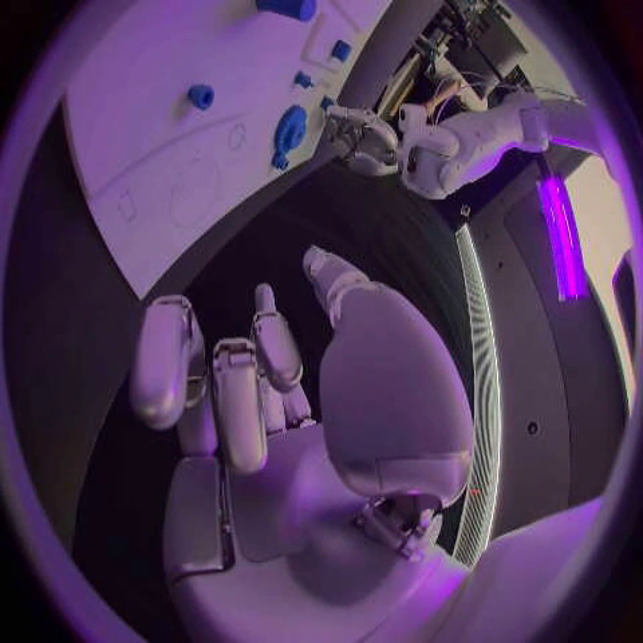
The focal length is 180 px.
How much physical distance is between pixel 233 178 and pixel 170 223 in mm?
87

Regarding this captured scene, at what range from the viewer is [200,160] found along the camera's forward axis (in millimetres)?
116

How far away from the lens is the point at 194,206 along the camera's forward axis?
14.6 cm

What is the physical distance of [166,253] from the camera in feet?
0.465

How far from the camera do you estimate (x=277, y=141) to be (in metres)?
0.191

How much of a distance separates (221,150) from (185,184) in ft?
0.146

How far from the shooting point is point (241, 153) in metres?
0.159

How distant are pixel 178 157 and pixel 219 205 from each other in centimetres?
8.8

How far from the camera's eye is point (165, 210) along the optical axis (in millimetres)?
113

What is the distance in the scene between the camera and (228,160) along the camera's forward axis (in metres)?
0.148

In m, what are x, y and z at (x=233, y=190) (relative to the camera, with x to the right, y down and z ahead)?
(-0.102, -0.130, 0.190)

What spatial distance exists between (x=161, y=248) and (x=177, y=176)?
0.194 feet

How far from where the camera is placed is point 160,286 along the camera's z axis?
16.3 centimetres

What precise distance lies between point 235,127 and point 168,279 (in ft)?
0.510

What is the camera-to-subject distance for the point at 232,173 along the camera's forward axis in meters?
0.167

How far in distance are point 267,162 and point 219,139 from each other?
0.362ft

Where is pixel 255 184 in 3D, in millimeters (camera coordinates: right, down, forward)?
(-88, -160, 226)

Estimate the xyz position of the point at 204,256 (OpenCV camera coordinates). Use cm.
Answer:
(-16.2, -7.6, 22.8)
